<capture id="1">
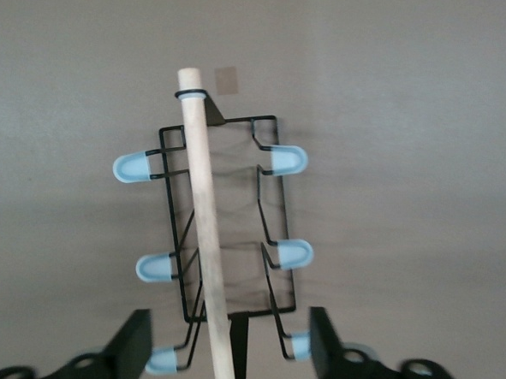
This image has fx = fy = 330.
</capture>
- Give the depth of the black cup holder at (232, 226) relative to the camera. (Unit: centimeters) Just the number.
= 38.4
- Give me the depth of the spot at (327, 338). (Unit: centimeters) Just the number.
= 12.4
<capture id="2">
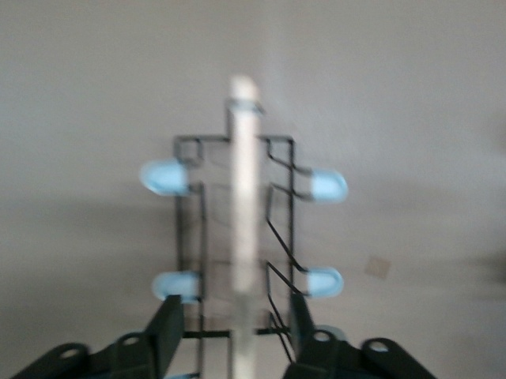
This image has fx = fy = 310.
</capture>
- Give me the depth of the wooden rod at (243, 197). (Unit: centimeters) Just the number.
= 27.6
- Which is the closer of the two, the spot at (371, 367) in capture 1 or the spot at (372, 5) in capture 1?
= spot at (371, 367) in capture 1
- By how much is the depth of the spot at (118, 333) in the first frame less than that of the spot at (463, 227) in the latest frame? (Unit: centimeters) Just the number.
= 25.1
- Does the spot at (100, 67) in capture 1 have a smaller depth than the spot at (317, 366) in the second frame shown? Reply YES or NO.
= NO
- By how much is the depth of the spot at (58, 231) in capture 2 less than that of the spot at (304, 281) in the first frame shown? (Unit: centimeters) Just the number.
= 5.2
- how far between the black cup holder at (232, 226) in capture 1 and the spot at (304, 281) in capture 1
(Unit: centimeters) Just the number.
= 10.7
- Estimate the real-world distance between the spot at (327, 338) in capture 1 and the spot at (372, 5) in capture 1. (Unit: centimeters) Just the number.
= 36.5
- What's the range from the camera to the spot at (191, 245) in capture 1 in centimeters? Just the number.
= 38.7
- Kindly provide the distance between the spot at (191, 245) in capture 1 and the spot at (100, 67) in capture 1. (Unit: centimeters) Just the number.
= 22.6
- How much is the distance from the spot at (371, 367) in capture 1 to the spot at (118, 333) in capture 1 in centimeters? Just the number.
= 9.4
